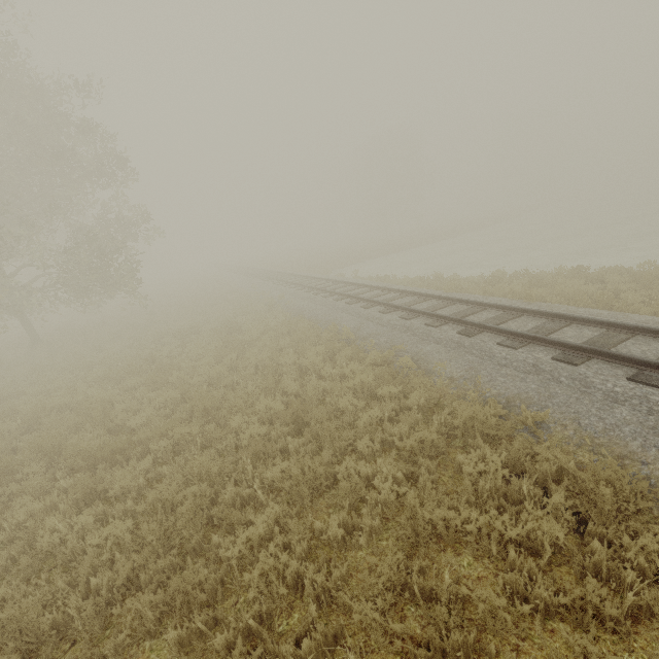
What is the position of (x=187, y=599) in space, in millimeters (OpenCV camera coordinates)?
(-1722, 3288, 4008)

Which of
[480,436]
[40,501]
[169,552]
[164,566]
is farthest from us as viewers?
[40,501]

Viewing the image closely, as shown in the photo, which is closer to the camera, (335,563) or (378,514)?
(335,563)

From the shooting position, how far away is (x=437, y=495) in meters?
4.36

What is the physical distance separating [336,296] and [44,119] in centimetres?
1684

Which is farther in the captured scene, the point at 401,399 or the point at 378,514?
the point at 401,399

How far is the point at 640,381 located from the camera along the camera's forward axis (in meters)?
5.30

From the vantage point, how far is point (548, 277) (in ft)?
42.7

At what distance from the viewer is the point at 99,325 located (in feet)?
67.8

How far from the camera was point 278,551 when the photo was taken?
4.04 m

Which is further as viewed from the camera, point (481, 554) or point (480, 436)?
point (480, 436)

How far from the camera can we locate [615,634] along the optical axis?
303 centimetres

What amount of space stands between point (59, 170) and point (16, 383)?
39.9 feet

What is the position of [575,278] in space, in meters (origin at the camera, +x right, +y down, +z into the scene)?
(9.44, -1.96, 12.66)

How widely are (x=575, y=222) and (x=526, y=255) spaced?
1938 cm

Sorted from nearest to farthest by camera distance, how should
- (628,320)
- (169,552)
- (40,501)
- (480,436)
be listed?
(169,552) → (480,436) → (40,501) → (628,320)

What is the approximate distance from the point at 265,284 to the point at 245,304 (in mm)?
5041

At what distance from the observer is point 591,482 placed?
3852 mm

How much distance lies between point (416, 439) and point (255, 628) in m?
3.05

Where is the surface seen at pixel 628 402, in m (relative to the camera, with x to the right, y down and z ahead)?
(4.64, 1.13, 5.11)

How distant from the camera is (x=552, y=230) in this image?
1314 inches
